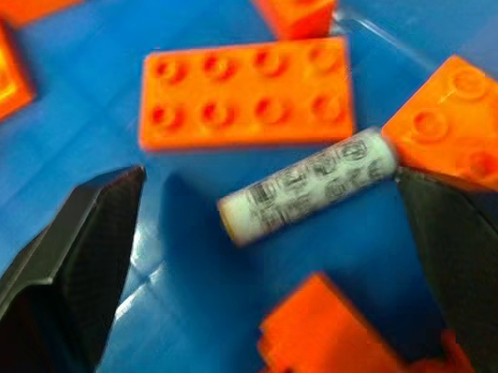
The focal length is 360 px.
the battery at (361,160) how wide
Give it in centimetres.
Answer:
1.4 cm
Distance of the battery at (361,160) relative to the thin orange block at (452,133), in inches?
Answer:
1.0 in
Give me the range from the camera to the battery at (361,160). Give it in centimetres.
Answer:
9.5 cm
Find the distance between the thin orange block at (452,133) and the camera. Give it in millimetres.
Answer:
94 mm
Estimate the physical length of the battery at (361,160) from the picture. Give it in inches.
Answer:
1.9 in
